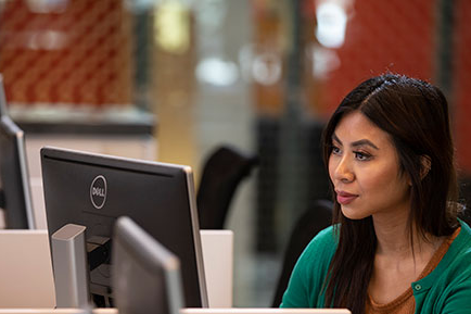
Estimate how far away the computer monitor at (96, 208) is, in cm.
311.6
